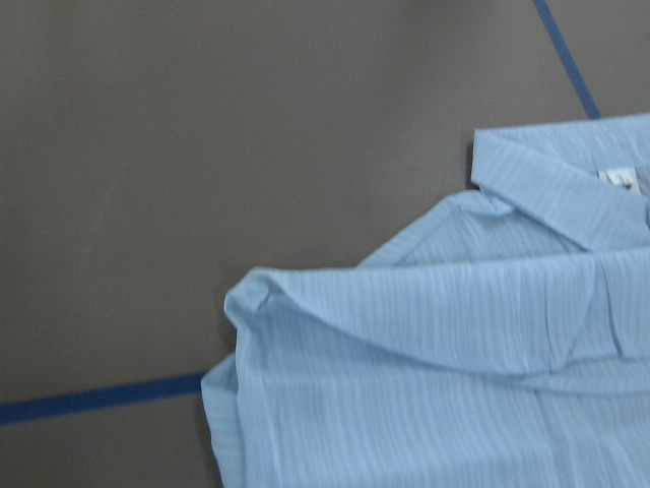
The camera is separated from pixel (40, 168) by 10.7 in.
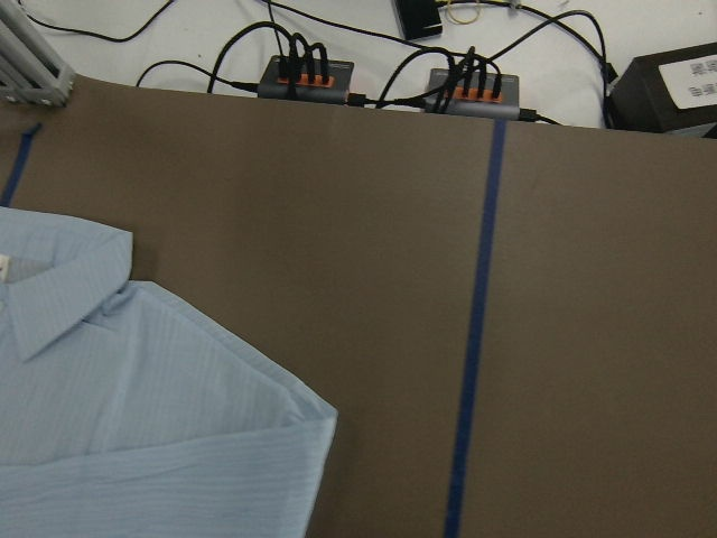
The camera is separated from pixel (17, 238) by 16.8 in.
